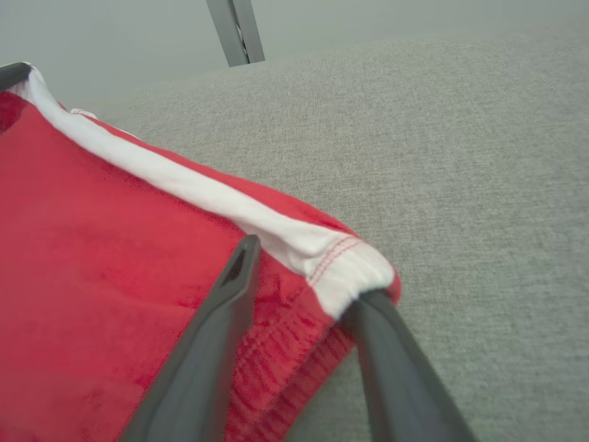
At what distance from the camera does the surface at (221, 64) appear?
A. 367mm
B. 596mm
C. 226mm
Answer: B
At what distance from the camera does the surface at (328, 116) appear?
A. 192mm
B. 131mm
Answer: A
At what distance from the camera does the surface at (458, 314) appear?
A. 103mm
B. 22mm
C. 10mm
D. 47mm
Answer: A
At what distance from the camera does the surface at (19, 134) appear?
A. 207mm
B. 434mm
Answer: A
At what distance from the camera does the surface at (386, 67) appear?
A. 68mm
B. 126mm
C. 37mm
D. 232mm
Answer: D
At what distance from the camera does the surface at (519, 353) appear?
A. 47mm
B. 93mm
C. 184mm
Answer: B
